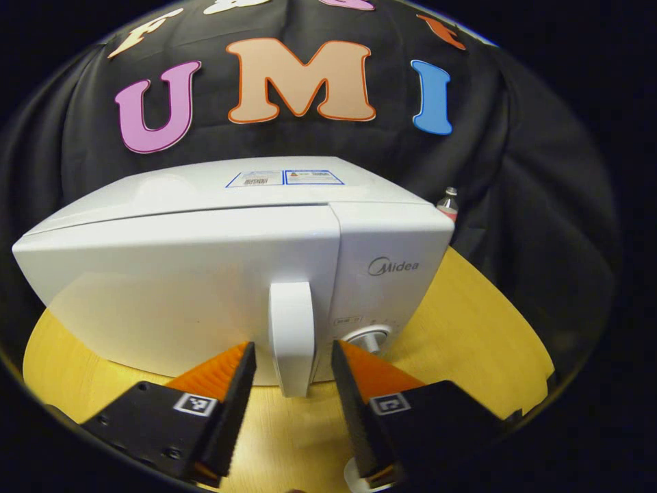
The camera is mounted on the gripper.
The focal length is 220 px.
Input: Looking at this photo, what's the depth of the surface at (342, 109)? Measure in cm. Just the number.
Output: 39.6
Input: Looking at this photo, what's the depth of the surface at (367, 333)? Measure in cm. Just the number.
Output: 14.8
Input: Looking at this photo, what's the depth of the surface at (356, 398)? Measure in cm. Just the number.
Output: 7.4
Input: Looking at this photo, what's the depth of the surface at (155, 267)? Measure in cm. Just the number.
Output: 8.8
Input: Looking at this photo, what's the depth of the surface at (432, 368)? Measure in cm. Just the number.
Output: 24.4
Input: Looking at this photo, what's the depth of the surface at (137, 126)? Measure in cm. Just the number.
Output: 31.6
